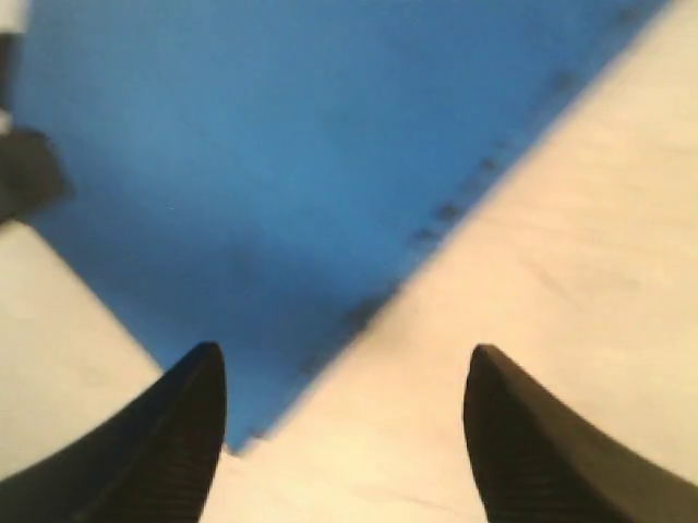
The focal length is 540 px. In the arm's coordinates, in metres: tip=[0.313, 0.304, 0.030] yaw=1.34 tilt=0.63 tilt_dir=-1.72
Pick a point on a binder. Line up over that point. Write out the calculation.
Binder: at (218, 163)
Going straight down, the gripper lands at: (410, 324)
Error right in the picture ≈ -0.070 m
Error up in the picture ≈ 0.032 m
Picture right, in the arm's axes = (cos(yaw), sin(yaw)) = (cos(1.34), sin(1.34)) = (0.229, 0.973)
Picture up, in the arm's axes = (-sin(yaw), cos(yaw)) = (-0.973, 0.229)
Move = error right * picture right + error up * picture up = -0.070 * (0.229, 0.973) + 0.032 * (-0.973, 0.229) = (-0.047, -0.061) m
Target = tip + move = (0.313, 0.304) + (-0.047, -0.061) = (0.266, 0.243) m
Distance to move = sqrt((-0.047)^2 + (-0.061)^2) = 0.077 m
Already lined up (within 0.02 m)? 0.077 >= 0.02, so no
